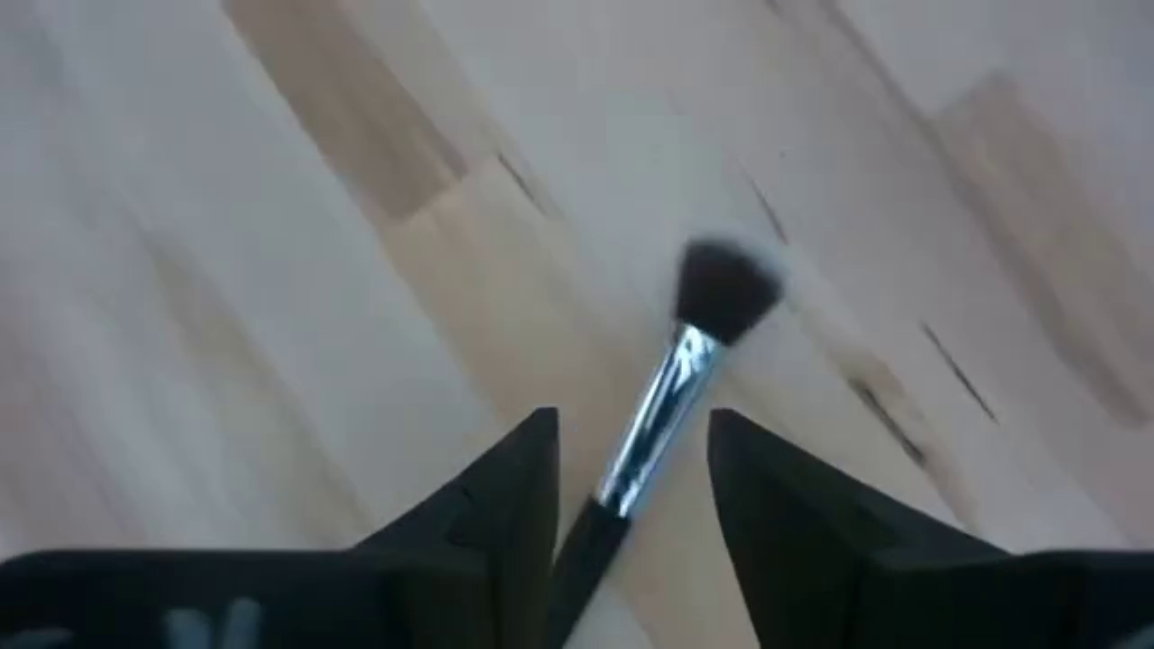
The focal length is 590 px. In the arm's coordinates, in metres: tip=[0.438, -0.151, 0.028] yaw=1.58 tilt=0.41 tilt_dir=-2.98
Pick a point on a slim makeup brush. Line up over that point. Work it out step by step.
Slim makeup brush: at (727, 287)
Spot straight below the gripper: (630, 408)
Error right in the picture ≈ 0.024 m
Error up in the picture ≈ 0.031 m
Picture right, in the arm's axes = (cos(yaw), sin(yaw)) = (cos(1.58), sin(1.58)) = (-0.009, 1.000)
Picture up, in the arm's axes = (-sin(yaw), cos(yaw)) = (-1.000, -0.009)
Move = error right × picture right + error up × picture up = 0.024 × (-0.009, 1.000) + 0.031 × (-1.000, -0.009) = (-0.031, 0.024) m
Target = tip + move = (0.438, -0.151) + (-0.031, 0.024) = (0.407, -0.127) m
Distance to move = √((-0.031)² + 0.024²) = 0.039 m
Lined up before moving (within 0.02 m)? 0.039 ≥ 0.02, so no
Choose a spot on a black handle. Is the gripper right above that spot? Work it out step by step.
Black handle: at (599, 530)
Spot straight below the gripper: (630, 408)
Error right in the picture ≈ -0.007 m
Error up in the picture ≈ -0.030 m
Picture right, in the arm's axes = (cos(yaw), sin(yaw)) = (cos(1.58), sin(1.58)) = (-0.009, 1.000)
Picture up, in the arm's axes = (-sin(yaw), cos(yaw)) = (-1.000, -0.009)
Move = error right × picture right + error up × picture up = -0.007 × (-0.009, 1.000) + (-0.030) × (-1.000, -0.009) = (0.030, -0.007) m
Target = tip + move = (0.438, -0.151) + (0.030, -0.007) = (0.468, -0.158) m
Distance to move = √(0.030² + (-0.007)²) = 0.031 m
Lined up (within 0.02 m)? 0.031 ≥ 0.02, so no
